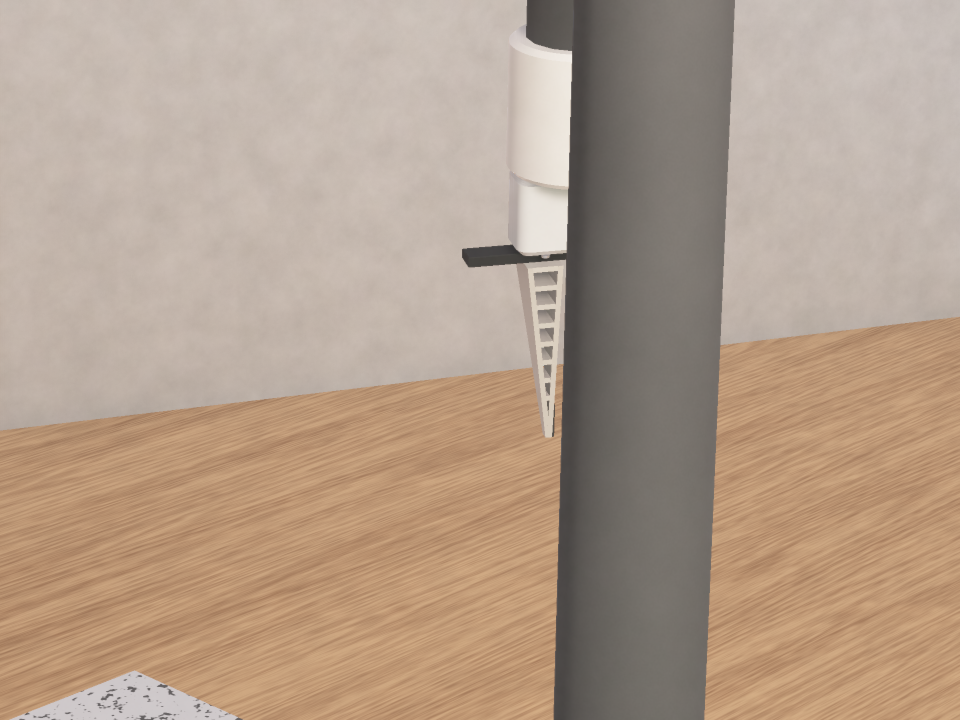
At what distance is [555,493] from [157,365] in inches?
26.85

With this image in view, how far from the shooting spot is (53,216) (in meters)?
3.81

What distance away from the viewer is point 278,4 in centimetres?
385.9

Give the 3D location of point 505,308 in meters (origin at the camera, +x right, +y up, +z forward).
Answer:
(0.041, 0.083, 4.166)

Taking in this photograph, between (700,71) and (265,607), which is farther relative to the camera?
(265,607)

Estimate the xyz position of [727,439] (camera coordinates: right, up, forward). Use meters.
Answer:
(0.372, -0.120, 3.906)

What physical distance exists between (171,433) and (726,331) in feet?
3.29

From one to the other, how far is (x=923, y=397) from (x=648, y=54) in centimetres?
333.7

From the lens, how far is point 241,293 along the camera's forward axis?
3.97 m

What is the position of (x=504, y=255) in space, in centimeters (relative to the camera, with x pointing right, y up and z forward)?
(1.3, 5.6, 139.8)

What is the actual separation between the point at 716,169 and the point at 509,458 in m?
2.95

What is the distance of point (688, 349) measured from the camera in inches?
34.28

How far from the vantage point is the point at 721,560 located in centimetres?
345.0

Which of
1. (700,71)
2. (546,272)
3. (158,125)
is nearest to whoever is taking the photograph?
(700,71)

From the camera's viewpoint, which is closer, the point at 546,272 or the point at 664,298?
the point at 664,298

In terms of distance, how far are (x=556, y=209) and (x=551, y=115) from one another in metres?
0.06

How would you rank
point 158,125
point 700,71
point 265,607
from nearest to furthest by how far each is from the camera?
1. point 700,71
2. point 265,607
3. point 158,125

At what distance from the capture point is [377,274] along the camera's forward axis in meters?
4.06

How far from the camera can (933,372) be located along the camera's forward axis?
4235 millimetres

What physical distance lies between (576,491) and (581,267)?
7.8cm

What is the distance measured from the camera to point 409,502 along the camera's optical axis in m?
3.63

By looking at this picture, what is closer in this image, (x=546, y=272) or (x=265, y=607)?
(x=546, y=272)

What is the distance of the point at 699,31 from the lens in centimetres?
84.5
